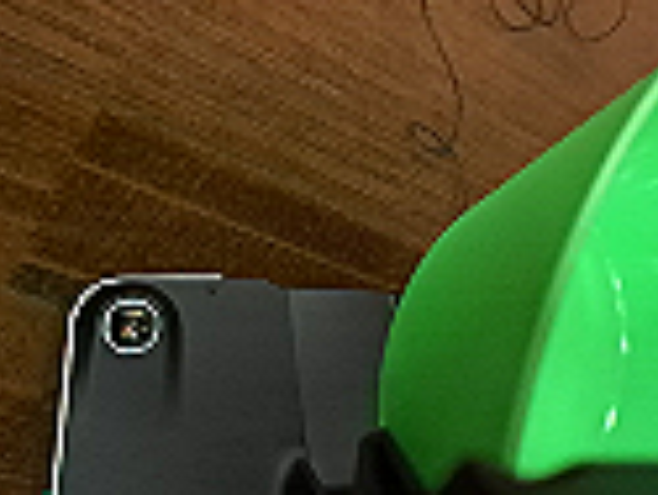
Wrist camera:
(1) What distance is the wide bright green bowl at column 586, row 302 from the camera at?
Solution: roughly 7.0 inches
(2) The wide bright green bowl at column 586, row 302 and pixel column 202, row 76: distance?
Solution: roughly 34.7 inches
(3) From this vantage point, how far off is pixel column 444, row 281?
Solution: roughly 5.5 inches
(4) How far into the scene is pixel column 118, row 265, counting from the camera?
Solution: roughly 29.2 inches
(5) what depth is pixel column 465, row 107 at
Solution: roughly 48.0 inches
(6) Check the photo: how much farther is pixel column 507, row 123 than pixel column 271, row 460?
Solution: roughly 31.6 inches
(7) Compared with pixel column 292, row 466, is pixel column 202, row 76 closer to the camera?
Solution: no
